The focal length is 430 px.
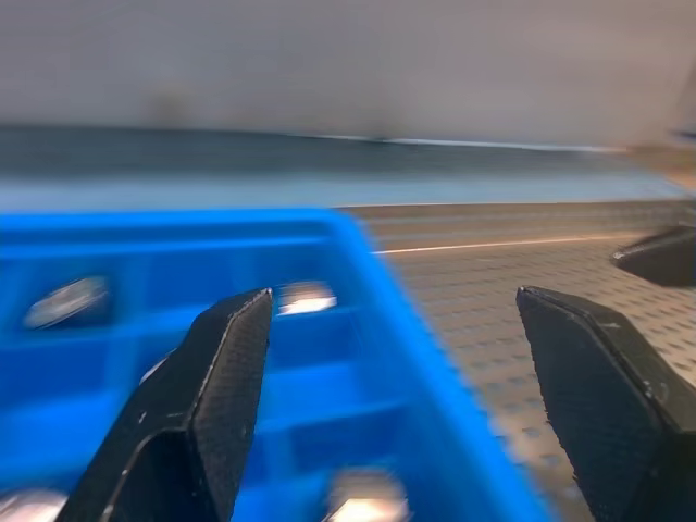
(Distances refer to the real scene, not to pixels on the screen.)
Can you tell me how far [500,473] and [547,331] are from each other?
65 mm

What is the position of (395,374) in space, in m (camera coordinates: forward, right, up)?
(0.178, 0.020, -0.046)

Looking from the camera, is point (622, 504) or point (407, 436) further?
point (407, 436)

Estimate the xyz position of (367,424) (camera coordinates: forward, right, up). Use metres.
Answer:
(0.164, 0.008, -0.062)

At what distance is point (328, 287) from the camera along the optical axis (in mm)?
238

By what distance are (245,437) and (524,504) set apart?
0.090 meters

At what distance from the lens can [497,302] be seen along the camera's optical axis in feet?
0.992

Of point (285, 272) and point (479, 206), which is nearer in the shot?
point (285, 272)

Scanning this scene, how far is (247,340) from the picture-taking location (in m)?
0.084

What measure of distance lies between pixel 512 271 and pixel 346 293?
0.582ft

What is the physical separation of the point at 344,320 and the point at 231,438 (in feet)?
0.464

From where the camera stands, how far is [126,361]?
0.182 m

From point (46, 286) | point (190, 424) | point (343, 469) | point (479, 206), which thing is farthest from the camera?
point (479, 206)

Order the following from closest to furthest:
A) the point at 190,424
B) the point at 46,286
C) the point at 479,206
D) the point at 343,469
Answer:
the point at 190,424
the point at 343,469
the point at 46,286
the point at 479,206

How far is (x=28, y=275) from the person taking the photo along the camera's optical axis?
0.667ft

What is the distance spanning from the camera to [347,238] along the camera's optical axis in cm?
24.1

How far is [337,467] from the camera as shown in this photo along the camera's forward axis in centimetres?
16.1

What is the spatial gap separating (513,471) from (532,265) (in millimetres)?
256

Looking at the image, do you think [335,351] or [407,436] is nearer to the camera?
[407,436]

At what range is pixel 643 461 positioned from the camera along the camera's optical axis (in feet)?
0.203

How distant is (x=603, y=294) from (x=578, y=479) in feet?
0.988

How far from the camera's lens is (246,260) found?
235 mm

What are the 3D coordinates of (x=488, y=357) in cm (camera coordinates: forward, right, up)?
(25.2, 8.4, -5.5)
